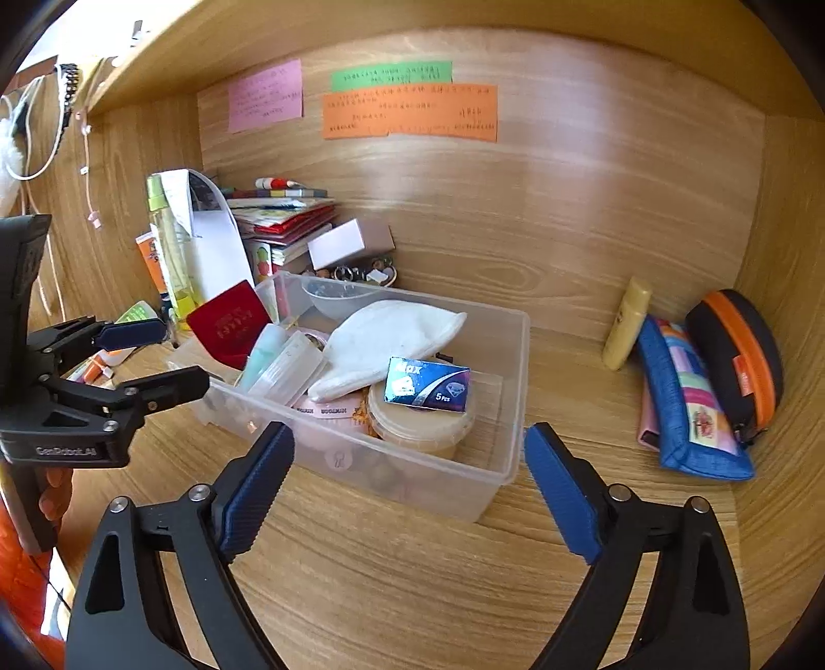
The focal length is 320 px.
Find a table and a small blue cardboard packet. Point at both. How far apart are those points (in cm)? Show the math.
Table: at (412, 592), depth ≈ 14.7 cm
Small blue cardboard packet: at (427, 384), depth ≈ 18.2 cm
Difference in the image plane ≈ 12.6 cm
Depth difference = 18.2 - 14.7 = 3.5 cm
Total distance = sqrt(difference in the image plane^2 + depth difference^2) = sqrt(12.6^2 + 3.5^2) = 13.1 cm
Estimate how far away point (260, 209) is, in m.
0.307
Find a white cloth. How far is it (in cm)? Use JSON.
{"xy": [381, 339], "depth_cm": 21.3}
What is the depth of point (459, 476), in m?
0.145
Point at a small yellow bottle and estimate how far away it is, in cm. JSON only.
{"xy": [626, 321], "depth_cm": 26.6}
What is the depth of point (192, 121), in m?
0.334
